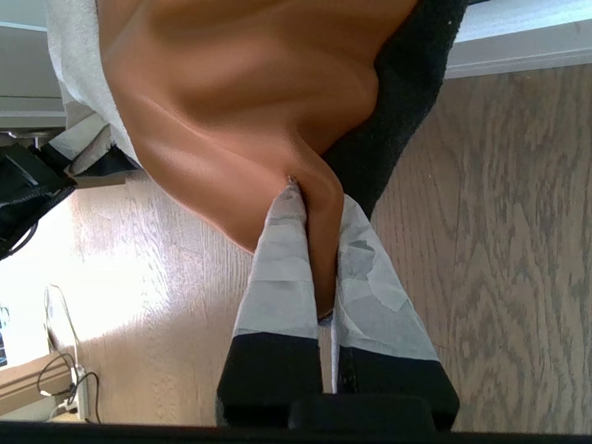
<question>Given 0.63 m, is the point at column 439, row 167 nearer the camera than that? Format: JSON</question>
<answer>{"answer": true}</answer>
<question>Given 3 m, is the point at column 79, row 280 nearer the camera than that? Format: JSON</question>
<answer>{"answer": true}</answer>
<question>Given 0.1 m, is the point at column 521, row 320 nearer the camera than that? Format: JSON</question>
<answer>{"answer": false}</answer>
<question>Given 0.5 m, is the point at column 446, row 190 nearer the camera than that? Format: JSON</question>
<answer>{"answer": true}</answer>
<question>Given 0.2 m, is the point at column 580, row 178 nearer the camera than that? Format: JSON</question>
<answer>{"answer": false}</answer>
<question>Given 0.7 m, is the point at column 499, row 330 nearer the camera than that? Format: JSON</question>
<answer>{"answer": true}</answer>
